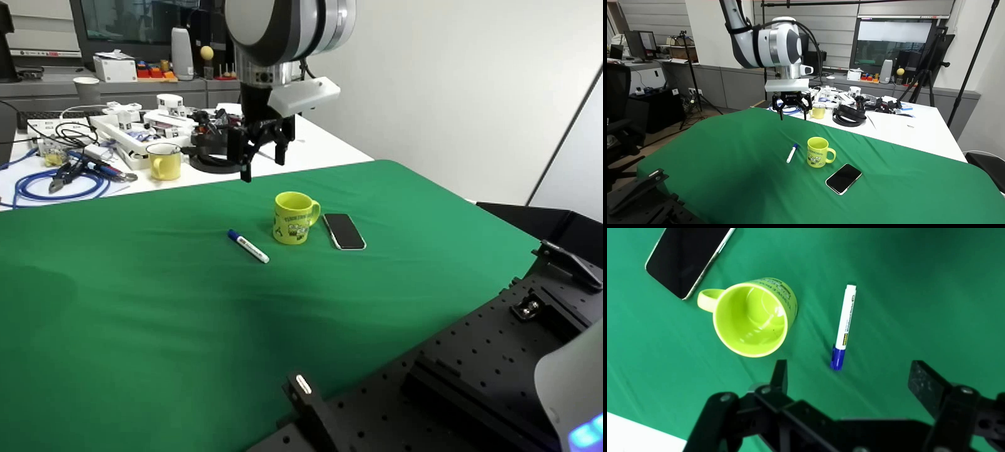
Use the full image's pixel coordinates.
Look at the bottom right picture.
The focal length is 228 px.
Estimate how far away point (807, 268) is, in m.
0.32
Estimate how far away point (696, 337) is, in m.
0.37
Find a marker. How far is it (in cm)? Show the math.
Pixel: (844, 324)
Edge pixels: (835, 370), (852, 284)
Size in pixels = sqrt((852 - 835)^2 + (370 - 284)^2) = 88 px
Real size: about 13.3 cm
Distance = focal length * real size / size in pixels = 228 * 13.3 / 88 = 34.5 cm
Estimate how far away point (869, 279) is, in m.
0.32
